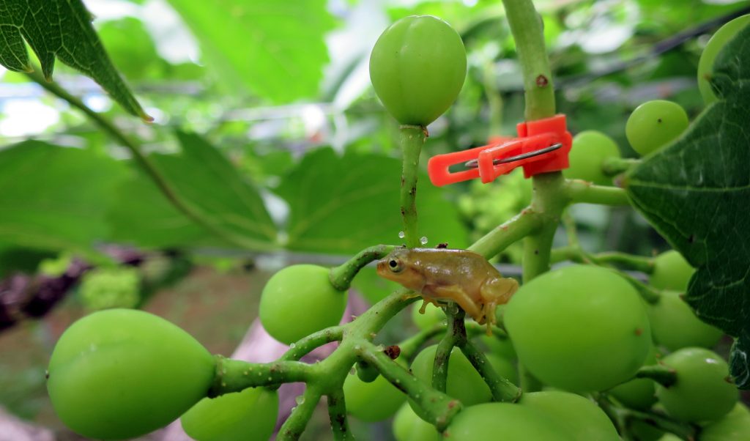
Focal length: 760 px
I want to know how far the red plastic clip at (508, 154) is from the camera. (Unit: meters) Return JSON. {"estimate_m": 0.127}
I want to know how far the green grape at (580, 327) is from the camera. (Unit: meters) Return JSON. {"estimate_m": 0.100}
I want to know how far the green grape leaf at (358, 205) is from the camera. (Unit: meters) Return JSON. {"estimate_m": 0.271}
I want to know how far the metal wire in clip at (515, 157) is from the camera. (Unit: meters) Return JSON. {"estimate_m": 0.122}
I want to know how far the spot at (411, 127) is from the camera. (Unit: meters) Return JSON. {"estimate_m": 0.125}
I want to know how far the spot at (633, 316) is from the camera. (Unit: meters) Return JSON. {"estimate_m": 0.101}
